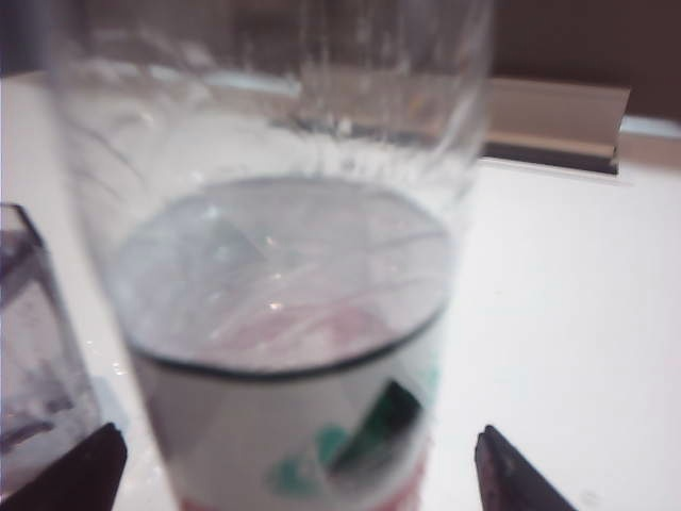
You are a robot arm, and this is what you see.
depth at point (333,275):
30.9 centimeters
point (551,217) camera range:
37.9 centimeters
point (173,209) range from camera:
38.6 centimeters
farther of point (291,146) and point (432,201):
point (291,146)
est. distance point (173,209) to point (551,217):
29.7 centimeters
point (651,237) depth (from camera):
35.2 centimeters
